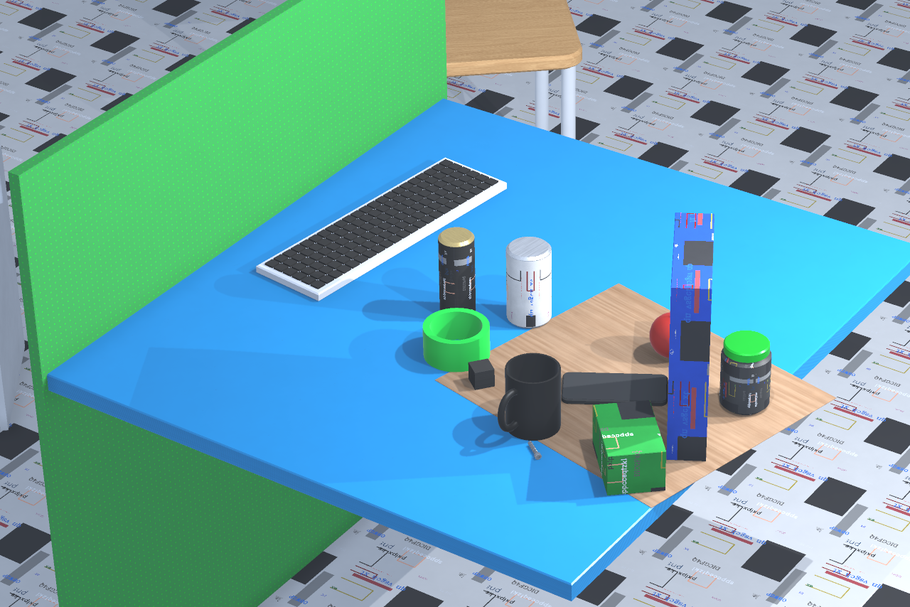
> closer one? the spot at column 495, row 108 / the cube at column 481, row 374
The cube at column 481, row 374 is closer.
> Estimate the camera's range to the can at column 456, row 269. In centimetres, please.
Roughly 414 centimetres from the viewpoint.
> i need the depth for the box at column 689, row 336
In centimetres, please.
I'd estimate 377 centimetres.
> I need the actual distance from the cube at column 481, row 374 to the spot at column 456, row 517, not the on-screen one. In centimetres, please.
Close to 31 centimetres.
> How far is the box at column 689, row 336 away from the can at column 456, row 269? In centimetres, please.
Looks like 49 centimetres.
